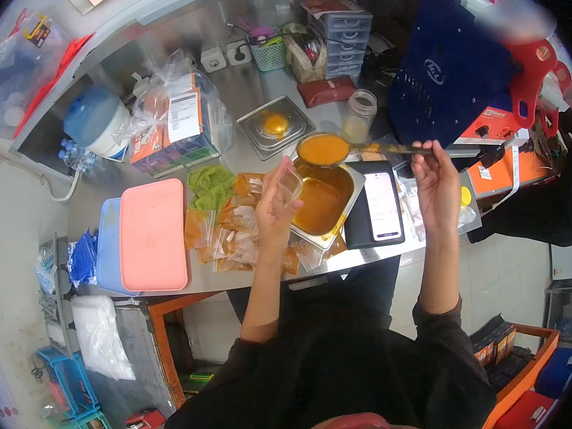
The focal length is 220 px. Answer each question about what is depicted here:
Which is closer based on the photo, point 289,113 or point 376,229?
point 376,229

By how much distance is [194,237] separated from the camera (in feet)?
1.676

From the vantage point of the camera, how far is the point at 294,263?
0.492m

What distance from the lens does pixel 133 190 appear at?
1.775ft

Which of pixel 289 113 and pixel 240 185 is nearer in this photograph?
pixel 240 185

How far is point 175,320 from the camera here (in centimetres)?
111.4

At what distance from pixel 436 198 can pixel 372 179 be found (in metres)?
0.255

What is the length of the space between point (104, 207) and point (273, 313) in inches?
26.04

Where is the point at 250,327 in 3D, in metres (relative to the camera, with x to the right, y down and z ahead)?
(-0.067, 0.221, 0.386)

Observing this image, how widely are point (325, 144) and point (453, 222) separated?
0.195m

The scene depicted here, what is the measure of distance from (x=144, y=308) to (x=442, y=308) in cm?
71.8

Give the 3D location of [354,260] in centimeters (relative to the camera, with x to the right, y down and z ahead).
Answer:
(22.2, 14.7, 67.6)

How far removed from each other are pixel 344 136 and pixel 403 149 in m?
0.268

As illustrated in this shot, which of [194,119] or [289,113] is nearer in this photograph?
[194,119]

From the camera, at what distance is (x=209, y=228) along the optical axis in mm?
497

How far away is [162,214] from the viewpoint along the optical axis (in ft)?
1.755

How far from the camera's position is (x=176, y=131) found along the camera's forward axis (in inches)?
17.76

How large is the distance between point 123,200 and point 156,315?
1.206 ft

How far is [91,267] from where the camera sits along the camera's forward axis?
0.506 m

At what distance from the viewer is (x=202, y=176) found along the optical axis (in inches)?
21.76

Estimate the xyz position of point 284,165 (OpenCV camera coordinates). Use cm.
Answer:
(-0.1, -7.4, 32.9)
